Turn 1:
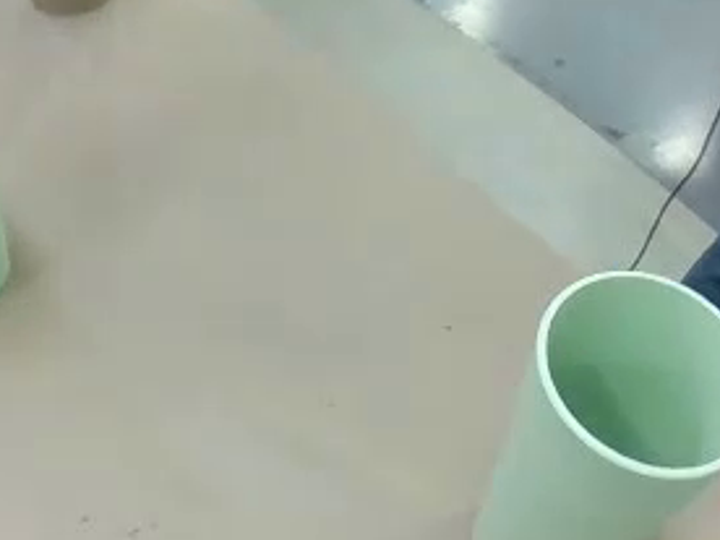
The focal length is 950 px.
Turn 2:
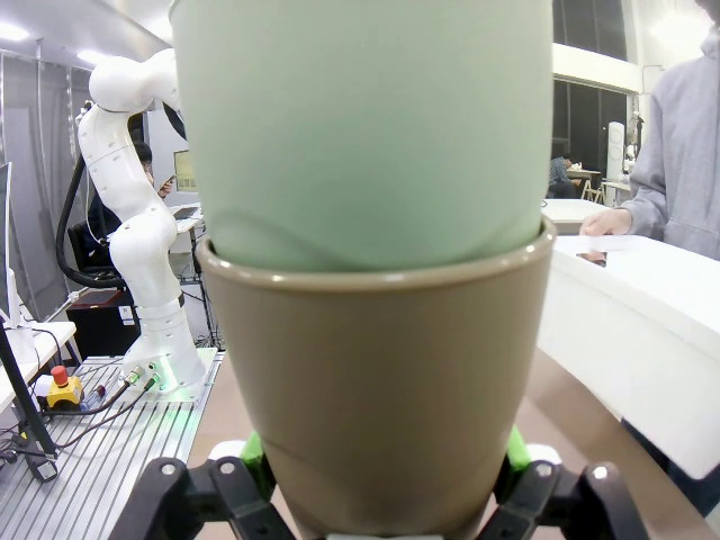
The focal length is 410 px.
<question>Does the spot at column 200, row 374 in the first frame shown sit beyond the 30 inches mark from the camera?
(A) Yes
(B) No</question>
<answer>B</answer>
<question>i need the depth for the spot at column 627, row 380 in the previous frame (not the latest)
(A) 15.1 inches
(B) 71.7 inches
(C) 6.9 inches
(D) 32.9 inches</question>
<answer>A</answer>
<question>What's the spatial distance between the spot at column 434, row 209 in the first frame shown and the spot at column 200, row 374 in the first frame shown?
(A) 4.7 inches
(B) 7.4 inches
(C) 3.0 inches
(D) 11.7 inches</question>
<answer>B</answer>
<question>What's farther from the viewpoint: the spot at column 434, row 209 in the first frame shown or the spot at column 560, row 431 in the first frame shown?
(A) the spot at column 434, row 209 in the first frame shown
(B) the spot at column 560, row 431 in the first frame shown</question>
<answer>A</answer>
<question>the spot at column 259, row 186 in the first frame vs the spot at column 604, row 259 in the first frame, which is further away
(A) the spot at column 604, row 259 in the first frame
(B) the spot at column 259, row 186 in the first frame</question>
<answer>A</answer>
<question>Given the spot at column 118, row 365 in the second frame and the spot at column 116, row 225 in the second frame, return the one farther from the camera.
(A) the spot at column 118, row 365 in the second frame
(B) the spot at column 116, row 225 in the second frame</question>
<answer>B</answer>
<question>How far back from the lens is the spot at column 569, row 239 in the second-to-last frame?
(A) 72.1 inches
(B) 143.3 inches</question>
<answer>A</answer>
